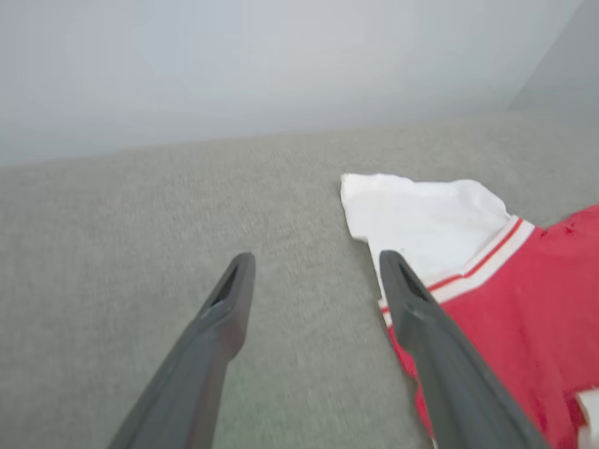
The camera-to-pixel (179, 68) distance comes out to 0.378 m.
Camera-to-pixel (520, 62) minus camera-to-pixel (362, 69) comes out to 0.093 m.
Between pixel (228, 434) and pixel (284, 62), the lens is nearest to pixel (228, 434).
